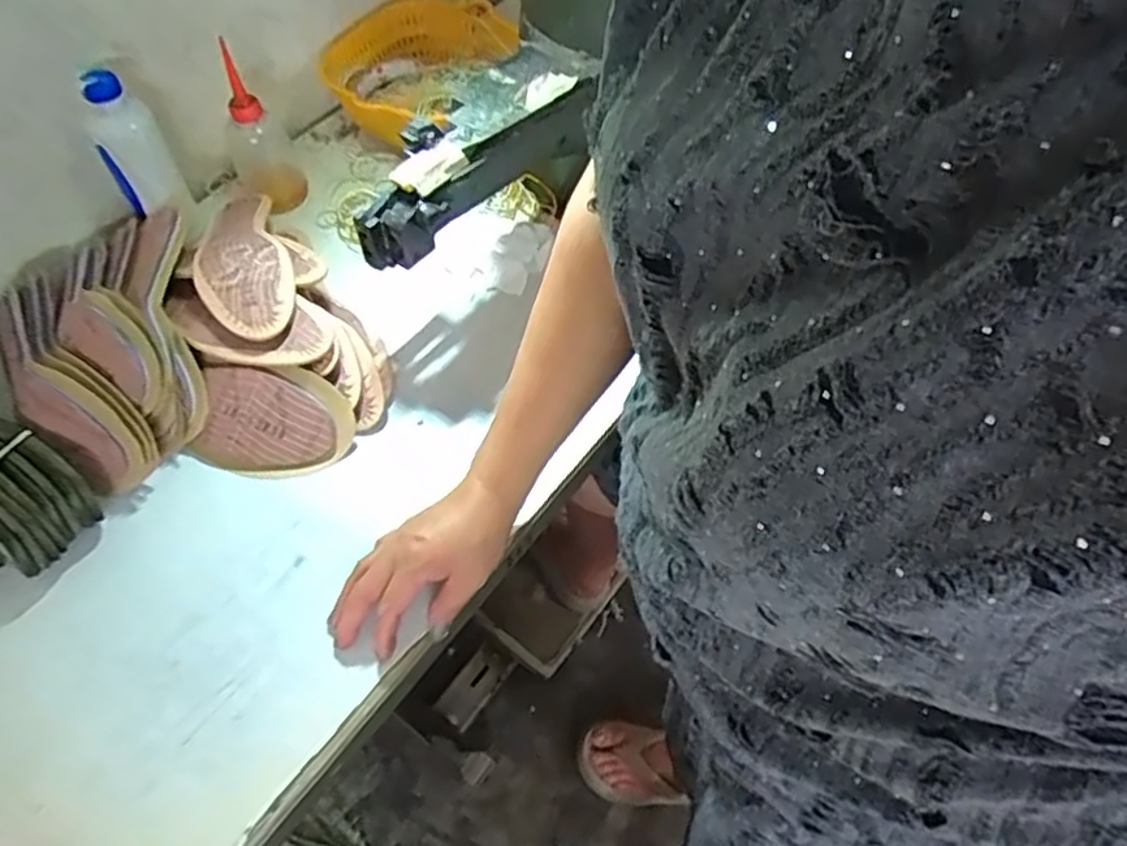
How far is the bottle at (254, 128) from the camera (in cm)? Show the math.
Edges: (217, 37), (292, 210)
Real span ≈ 19.3 cm
Span in pixels = √((292 − 217)² + (210 − 37)²) = 189 px
Focal length ≈ 740 px
Depth = focal length × real span / span in pixels = 740 × 19.3 / 189 = 75.6 cm
